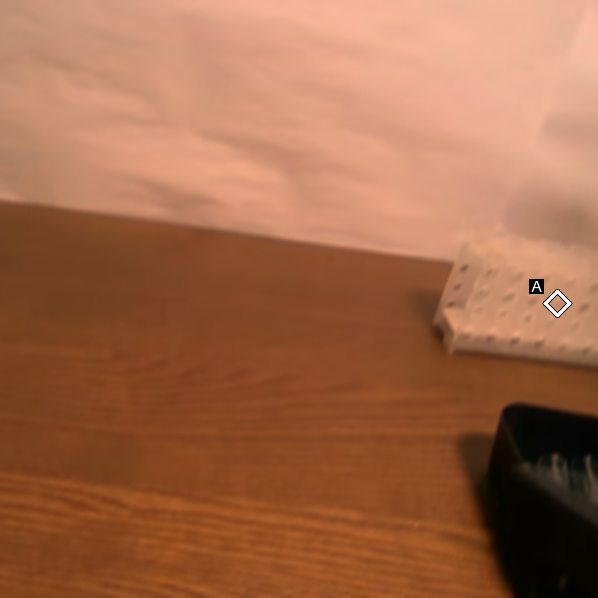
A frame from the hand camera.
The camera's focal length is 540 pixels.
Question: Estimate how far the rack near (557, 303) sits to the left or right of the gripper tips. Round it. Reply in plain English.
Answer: Measured left/right from the fingertips, the rack near (557, 303) sits 27 centimetres to the right.

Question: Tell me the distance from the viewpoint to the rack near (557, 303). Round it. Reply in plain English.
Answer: Measured from the camera, the rack near (557, 303) is 45 centimetres away.

